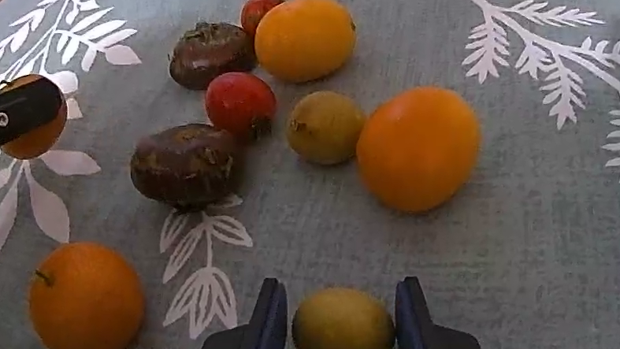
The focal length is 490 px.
1. i wonder if the orange at <421, 141> is wider than 2.4 centimetres
Return a boolean.
True
2. What distance separates the orange at <421, 141> from the camera?
14.3 centimetres
3. Give the 3D distance separating the yellow-green fruit at <343, 329> and the orange at <421, 141>.
6.1 centimetres
